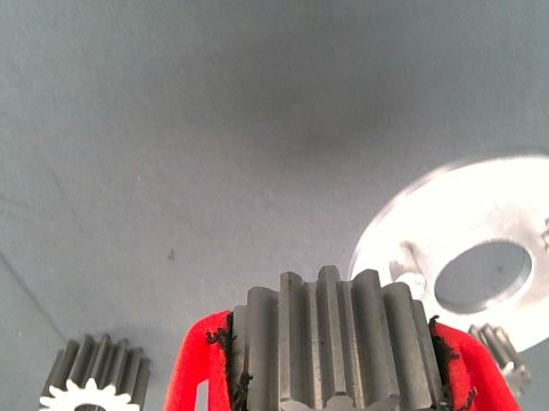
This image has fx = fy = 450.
Q1. Work out whether the spot at (377,409) or the spot at (234,167) is the more distant one.
A: the spot at (234,167)
B: the spot at (377,409)
A1. A

Q2. What distance is the spot at (219,113) from the camera at?
A: 289 millimetres
B: 65 millimetres
C: 107 millimetres
D: 176 millimetres
A2. D

Q3. So is the spot at (534,175) further from the camera than 88 millimetres, would you say?
A: Yes
B: No
A3. A

Q4. Report the depth value at the spot at (242,59).
A: 166 millimetres
B: 78 millimetres
A4. A

Q5. At what distance from the camera does the spot at (367,96) appear?
A: 177 millimetres
B: 105 millimetres
A5. A

Q6. Kindly provide the distance between the spot at (234,167) and the spot at (509,59).
A: 118 millimetres
B: 773 millimetres
C: 220 millimetres
D: 413 millimetres
A6. A

Q7. Please tell me the depth of the spot at (509,59) as seen from the camera.
A: 124 millimetres
B: 174 millimetres
C: 244 millimetres
A7. B

